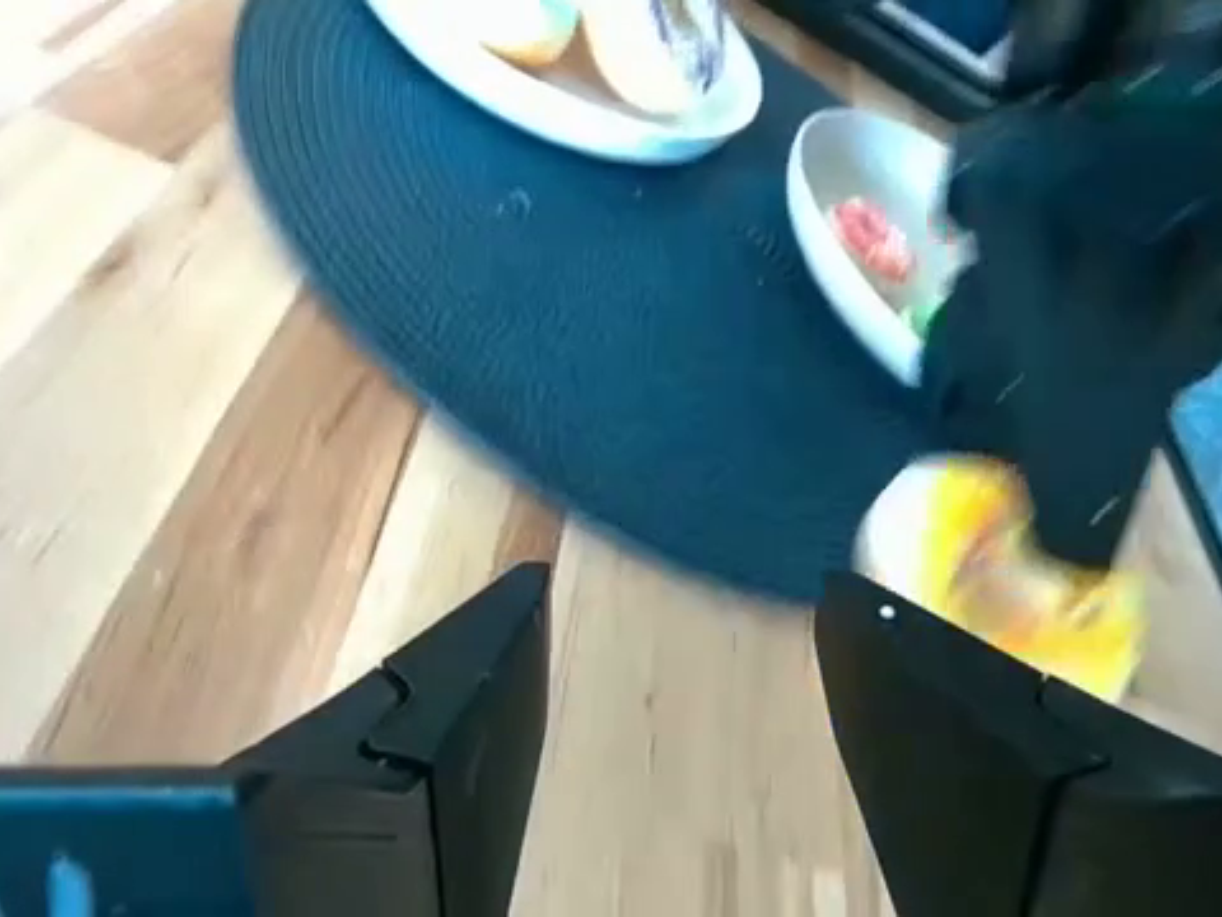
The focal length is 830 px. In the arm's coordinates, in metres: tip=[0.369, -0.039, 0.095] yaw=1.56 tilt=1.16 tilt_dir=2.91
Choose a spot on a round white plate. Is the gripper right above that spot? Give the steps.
Round white plate: at (561, 113)
Going straight down, the gripper lands at: (474, 835)
Error right in the picture ≈ -0.013 m (measured in the arm's xy plane; from this camera angle, the point appears right of the landing spot)
Error up in the picture ≈ 0.244 m
Picture right, in the arm's axes = (cos(yaw), sin(yaw)) = (cos(1.56), sin(1.56)) = (0.011, 1.000)
Picture up, in the arm's axes = (-sin(yaw), cos(yaw)) = (-1.000, 0.011)
Move = error right × picture right + error up × picture up = -0.013 × (0.011, 1.000) + 0.244 × (-1.000, 0.011) = (-0.244, -0.010) m
Target = tip + move = (0.369, -0.039) + (-0.244, -0.010) = (0.125, -0.049) m
Distance to move = √((-0.244)² + (-0.010)²) = 0.244 m
Lined up (within 0.02 m)? 0.244 ≥ 0.02, so no
